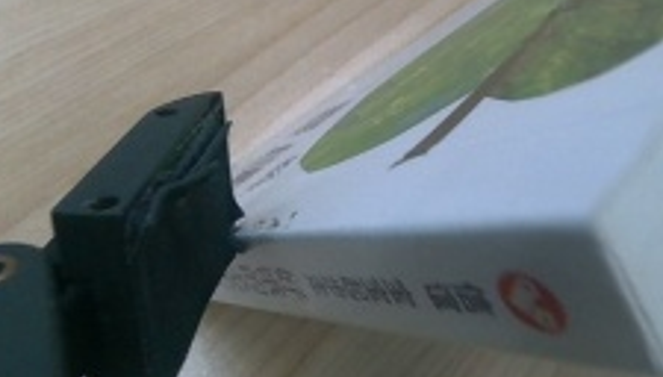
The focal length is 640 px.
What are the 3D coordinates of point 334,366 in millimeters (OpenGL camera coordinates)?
(1, -42, -154)

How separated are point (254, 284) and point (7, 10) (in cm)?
14.2

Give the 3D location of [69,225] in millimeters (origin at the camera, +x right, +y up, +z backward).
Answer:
(-30, -4, -76)

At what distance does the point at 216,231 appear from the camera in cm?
9.5

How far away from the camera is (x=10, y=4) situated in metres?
0.198

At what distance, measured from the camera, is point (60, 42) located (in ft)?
0.633

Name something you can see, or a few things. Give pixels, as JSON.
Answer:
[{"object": "cover", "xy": [593, 75]}]

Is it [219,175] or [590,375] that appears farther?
[590,375]

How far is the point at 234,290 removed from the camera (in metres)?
0.119

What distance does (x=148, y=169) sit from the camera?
8.3 cm

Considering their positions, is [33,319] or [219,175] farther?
[219,175]

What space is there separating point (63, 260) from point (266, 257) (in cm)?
2.7

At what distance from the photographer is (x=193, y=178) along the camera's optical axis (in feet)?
0.288

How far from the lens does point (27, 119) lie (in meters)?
0.179

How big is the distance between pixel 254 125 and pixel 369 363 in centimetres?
7.4

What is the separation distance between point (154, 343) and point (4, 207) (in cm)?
10.4

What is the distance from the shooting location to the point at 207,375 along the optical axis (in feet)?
0.493
